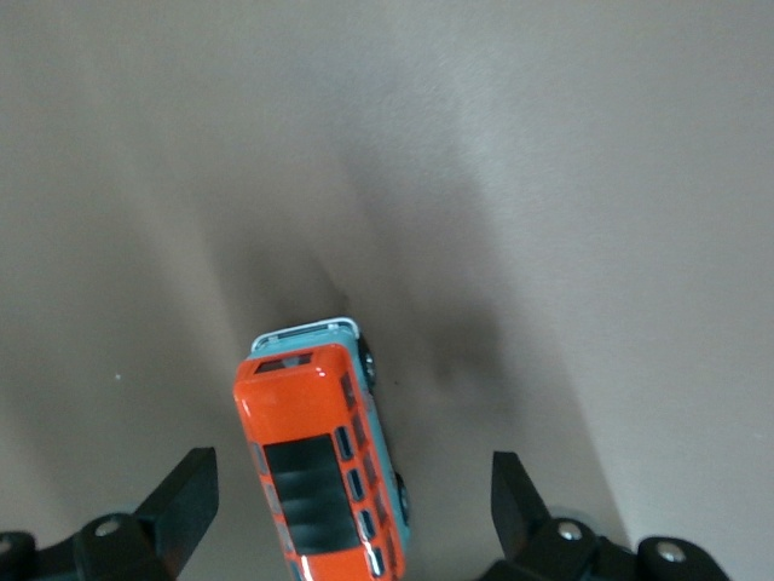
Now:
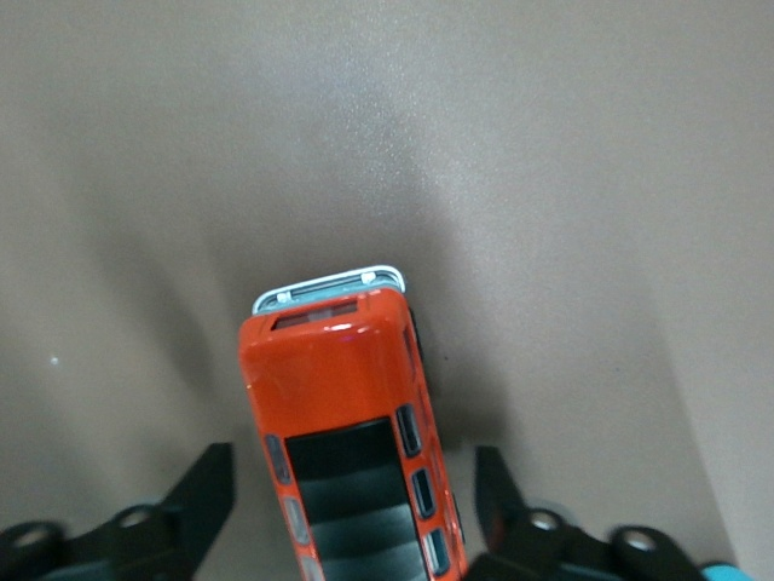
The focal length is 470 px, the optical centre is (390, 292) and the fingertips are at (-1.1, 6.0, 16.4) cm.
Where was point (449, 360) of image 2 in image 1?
[398, 384]
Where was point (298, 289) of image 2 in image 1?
[284, 333]
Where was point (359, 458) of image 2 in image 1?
[311, 460]
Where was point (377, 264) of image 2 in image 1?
[341, 316]
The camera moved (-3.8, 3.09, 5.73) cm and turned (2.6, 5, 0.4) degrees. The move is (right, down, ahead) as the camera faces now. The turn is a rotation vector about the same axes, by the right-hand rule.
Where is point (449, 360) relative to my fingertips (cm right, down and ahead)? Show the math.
In image 1: (398, 384)
Lens distortion: small
Corrected for the turn = (398, 384) rotated by (-2.6, -5, -0.4) degrees = (358, 407)
Disparity in x = 358 - 449 = -91 px
Pixels from centre = 358 - 390 = -32 px
Depth = (focal length · move right - pixels from centre · move ahead) / disparity = (470 · (-3.8) - (-32) · 5.73) / (-91) = (-1786 - (-183.36)) / (-91) = -1602.64 / (-91) = 17.6 cm
Right of the camera = (x - centre x) · depth / focal length = (449 - 390) · 17.6 / 470 = 2.2 cm
Down from the camera = (y - centre y) · depth / focal length = (360 - 292) · 17.6 / 470 = 2.5 cm
From the fingertips = (right, down, depth) - fingertips = (2.2, 2.5, 17.6) - (-1.1, 6.0, 16.4) = (3.3, -3.5, 1.2) cm
Would closing now pinch that exact spot? no
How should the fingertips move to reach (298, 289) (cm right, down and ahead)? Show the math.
In image 1: (284, 333)
Lens distortion: small
Corrected for the turn = (284, 333) rotated by (-2.6, -5, -0.4) degrees = (240, 357)
Disparity in y = 357 - 289 = 68 px
Pixels from centre = 357 - 292 = 65 px
Depth = (focal length · move down - pixels from centre · move ahead) / disparity = (470 · 3.09 - 65 · 5.73) / 68 = (1452.3 - 372.45) / 68 = 1079.85 / 68 = 15.9 cm
Right of the camera = (x - centre x) · depth / focal length = (298 - 390) · 15.9 / 470 = -3.1 cm
Down from the camera = (y - centre y) · depth / focal length = (289 - 292) · 15.9 / 470 = -0.1 cm
From the fingertips = (right, down, depth) - fingertips = (-3.1, -0.1, 15.9) - (-1.1, 6.0, 16.4) = (-2.0, -6.1, -0.5) cm
Would closing now pinch that exact spot? no
